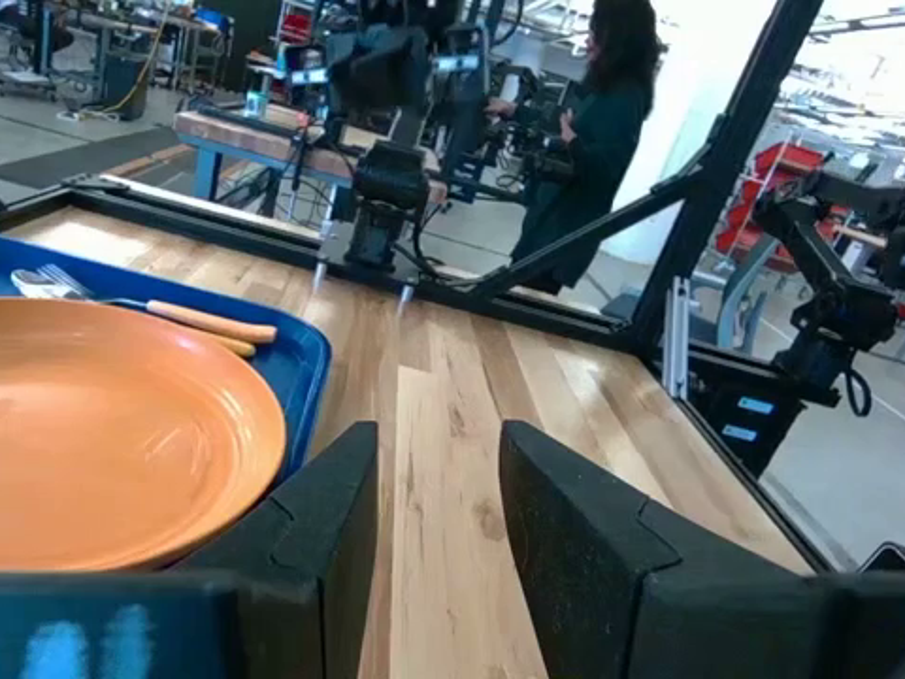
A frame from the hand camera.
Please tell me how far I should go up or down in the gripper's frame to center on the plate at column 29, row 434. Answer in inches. 4.2 inches down.
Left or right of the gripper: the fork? Left.
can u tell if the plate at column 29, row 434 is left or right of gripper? Left.
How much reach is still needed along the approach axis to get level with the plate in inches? 8.0 inches.
